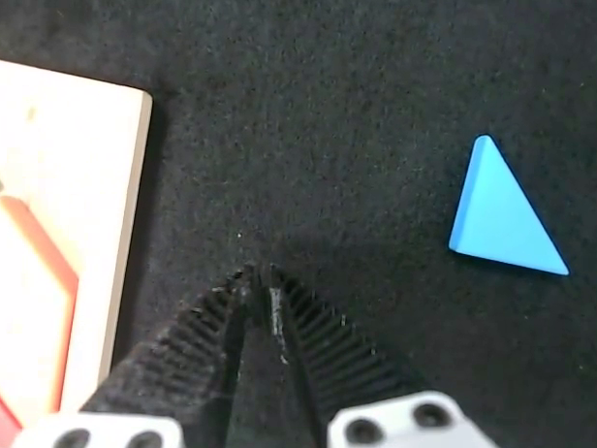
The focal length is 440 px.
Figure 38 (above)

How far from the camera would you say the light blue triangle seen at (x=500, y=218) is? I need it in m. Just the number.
0.127
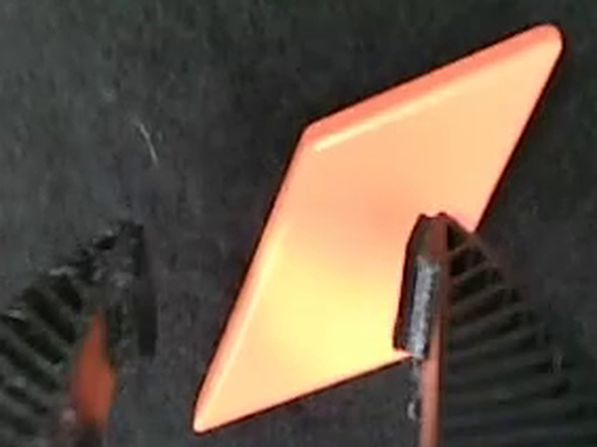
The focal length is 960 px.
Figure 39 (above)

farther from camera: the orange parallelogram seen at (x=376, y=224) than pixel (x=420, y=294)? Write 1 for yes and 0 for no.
1
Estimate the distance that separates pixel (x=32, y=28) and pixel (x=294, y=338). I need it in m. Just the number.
0.059
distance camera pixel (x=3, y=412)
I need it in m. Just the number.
0.095
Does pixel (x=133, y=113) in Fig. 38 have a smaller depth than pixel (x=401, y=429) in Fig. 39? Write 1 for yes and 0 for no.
1
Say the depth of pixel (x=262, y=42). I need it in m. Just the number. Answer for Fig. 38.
0.130
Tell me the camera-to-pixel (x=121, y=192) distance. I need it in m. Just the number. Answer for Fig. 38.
0.127
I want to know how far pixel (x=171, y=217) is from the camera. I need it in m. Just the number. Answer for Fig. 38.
0.134
